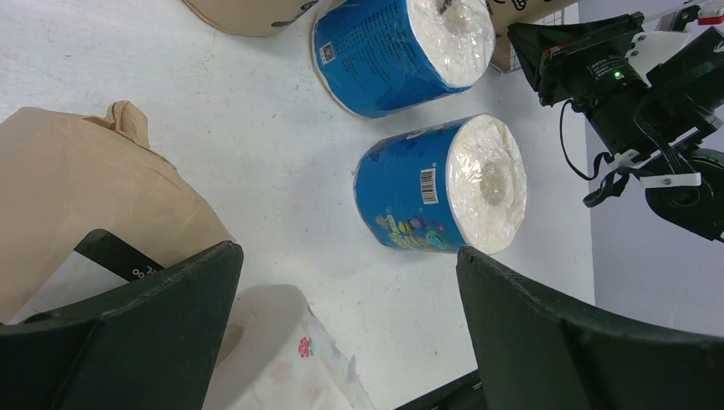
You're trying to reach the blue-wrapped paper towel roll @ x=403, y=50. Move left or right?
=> right
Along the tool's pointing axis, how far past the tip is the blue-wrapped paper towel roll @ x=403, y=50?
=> I'd say 0.158 m.
